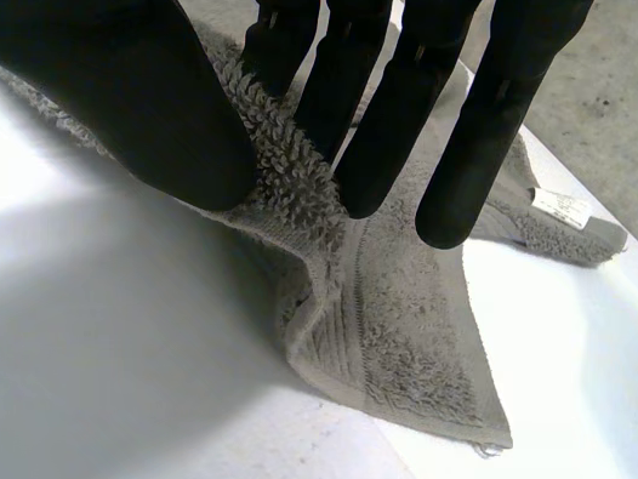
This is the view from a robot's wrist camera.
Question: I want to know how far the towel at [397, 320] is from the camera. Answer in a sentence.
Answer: It's 0.188 metres away.

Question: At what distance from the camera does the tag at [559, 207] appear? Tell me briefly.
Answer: 0.348 metres, roughly.

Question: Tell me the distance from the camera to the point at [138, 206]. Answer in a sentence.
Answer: The camera is 0.143 metres from the point at [138, 206].

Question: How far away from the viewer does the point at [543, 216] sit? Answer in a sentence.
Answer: The depth is 0.332 metres.

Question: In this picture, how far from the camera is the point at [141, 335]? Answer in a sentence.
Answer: It's about 0.123 metres away.

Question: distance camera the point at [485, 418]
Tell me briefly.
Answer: Estimated at 0.187 metres.

